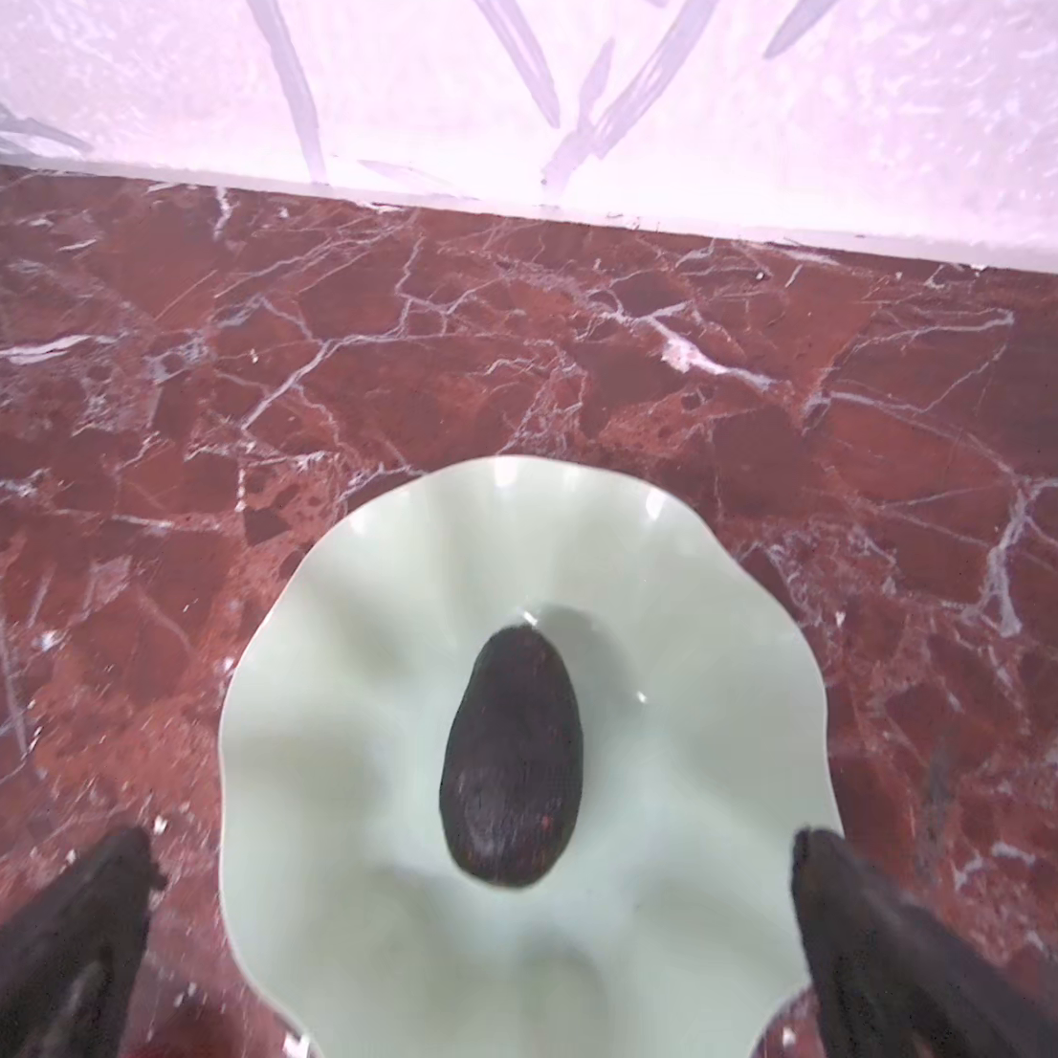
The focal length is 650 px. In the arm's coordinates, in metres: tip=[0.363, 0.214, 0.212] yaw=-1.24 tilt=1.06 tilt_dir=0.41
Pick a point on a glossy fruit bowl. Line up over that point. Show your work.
Glossy fruit bowl: pixel (661, 626)
Where the gripper would land: (534, 910)
Gap right in the image ≈ 0.064 m
Gap up in the image ≈ 0.097 m
Image right, in the arm's axes = (cos(yaw), sin(yaw)) = (cos(-1.24), sin(-1.24)) = (0.325, -0.946)
Image up, in the arm's axes = (-sin(yaw), cos(yaw)) = (0.946, 0.325)
Move = gap right × image right + gap up × image up = 0.064 × (0.325, -0.946) + 0.097 × (0.946, 0.325) = (0.113, -0.029) m
Target = tip + move = (0.363, 0.214) + (0.113, -0.029) = (0.476, 0.185) m
Distance to move = √(0.113² + (-0.029)²) = 0.117 m
Lined up to begin with (within 0.02 m)? 0.117 ≥ 0.02, so no
